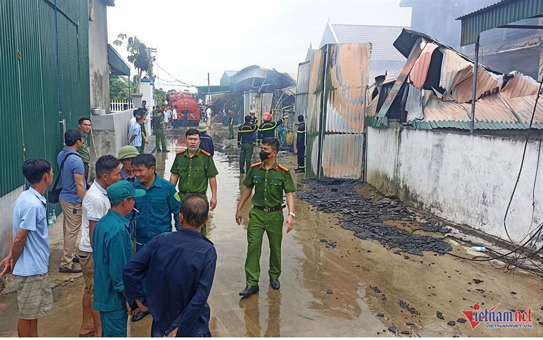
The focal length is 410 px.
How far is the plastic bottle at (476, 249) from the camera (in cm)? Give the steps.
Edge pixels: (468, 248), (486, 248)
True size ≈ 27.1 cm
Size in pixels = 486 − 468 = 18 px
Distance = focal length × true size / size in pixels = 410 × 27.1 / 18 = 617.3 cm
